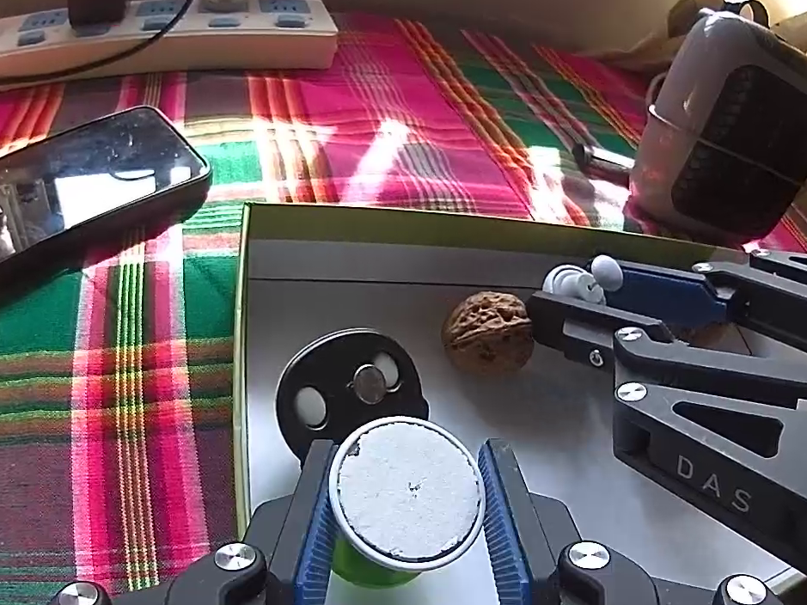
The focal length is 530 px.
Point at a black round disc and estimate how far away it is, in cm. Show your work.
Pixel: (347, 394)
Edges: (275, 411), (413, 363)
Apparent size = √((413 − 275)² + (411 − 363)²) = 146 px
True size ≈ 4.0 cm
Distance from the camera = focal length × true size / apparent size = 530 × 4.0 / 146 = 14.5 cm
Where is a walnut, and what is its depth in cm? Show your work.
Pixel: (486, 332)
Edges: (442, 342), (531, 325)
Apparent size = √((531 − 442)² + (342 − 325)²) = 91 px
True size ≈ 3.0 cm
Distance from the camera = focal length × true size / apparent size = 530 × 3.0 / 91 = 17.5 cm
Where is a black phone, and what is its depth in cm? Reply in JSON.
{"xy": [29, 214], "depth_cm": 16.2}
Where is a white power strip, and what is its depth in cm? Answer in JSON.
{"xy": [253, 47], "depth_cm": 27.6}
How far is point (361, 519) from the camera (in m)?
0.10
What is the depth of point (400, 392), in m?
0.14
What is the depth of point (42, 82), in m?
0.24
